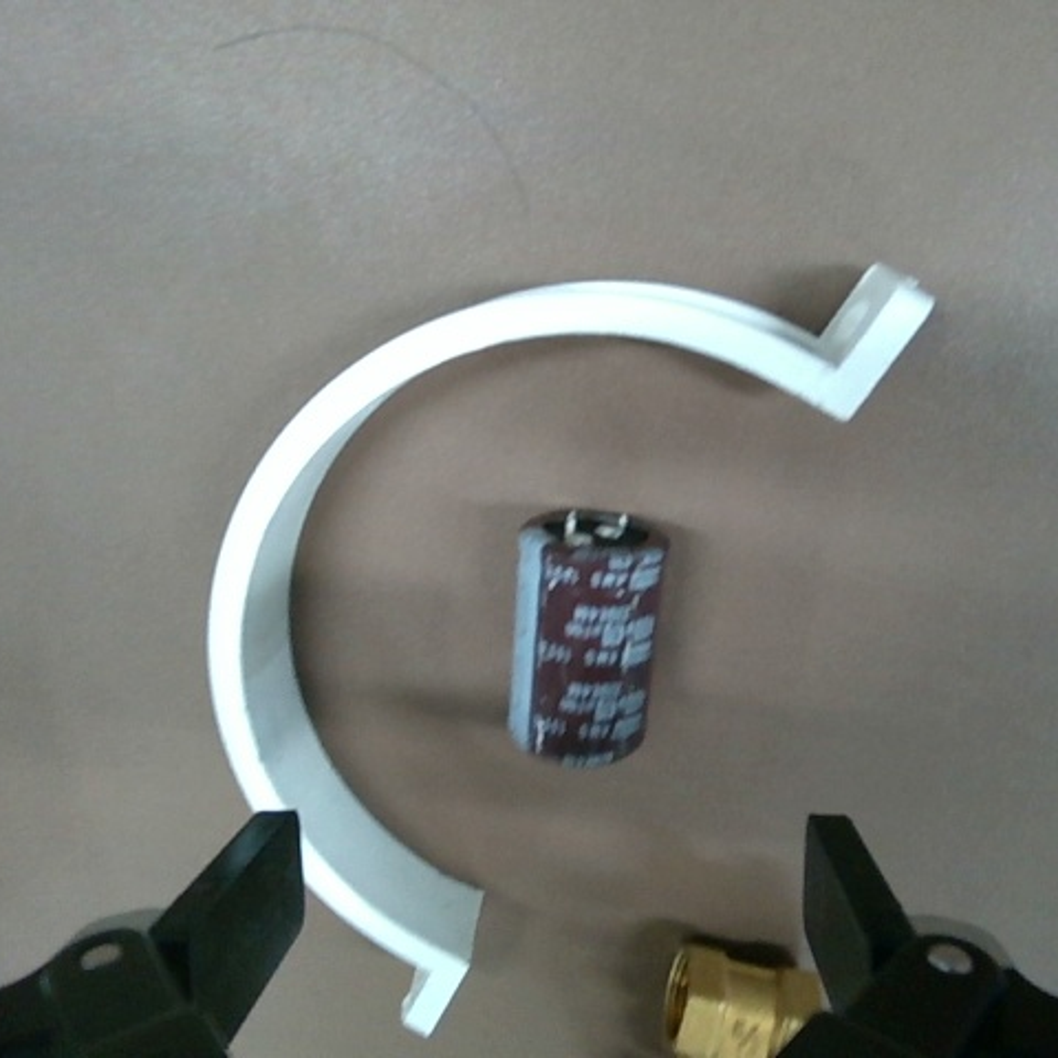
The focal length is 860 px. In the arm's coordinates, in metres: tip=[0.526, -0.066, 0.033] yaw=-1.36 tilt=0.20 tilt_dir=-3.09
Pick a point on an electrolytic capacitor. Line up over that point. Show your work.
Electrolytic capacitor: at (594, 635)
Where the gripper would land: (568, 750)
Offset right in the picture ≈ 0.008 m
Offset up in the picture ≈ 0.042 m
Picture right, in the arm's axes = (cos(yaw), sin(yaw)) = (cos(-1.36), sin(-1.36)) = (0.209, -0.978)
Picture up, in the arm's axes = (-sin(yaw), cos(yaw)) = (0.978, 0.209)
Move = offset right * picture right + offset up * picture up = 0.008 * (0.209, -0.978) + 0.042 * (0.978, 0.209) = (0.043, 0.001) m
New position = tip + move = (0.526, -0.066) + (0.043, 0.001) = (0.569, -0.065) m
Distance to move = sqrt(0.043^2 + 0.001^2) = 0.043 m
Already lined up (within 0.02 m)? 0.043 >= 0.02, so no
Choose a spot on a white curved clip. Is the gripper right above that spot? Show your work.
White curved clip: at (254, 640)
Where the gripper would land: (568, 750)
Offset right in the picture ≈ -0.064 m
Offset up in the picture ≈ 0.036 m
Picture right, in the arm's axes = (cos(yaw), sin(yaw)) = (cos(-1.36), sin(-1.36)) = (0.209, -0.978)
Picture up, in the arm's axes = (-sin(yaw), cos(yaw)) = (0.978, 0.209)
Move = offset right * picture right + offset up * picture up = -0.064 * (0.209, -0.978) + 0.036 * (0.978, 0.209) = (0.022, 0.070) m
New position = tip + move = (0.526, -0.066) + (0.022, 0.070) = (0.548, 0.004) m
Distance to move = sqrt(0.022^2 + 0.070^2) = 0.073 m
Lined up (within 0.02 m)? 0.073 >= 0.02, so no
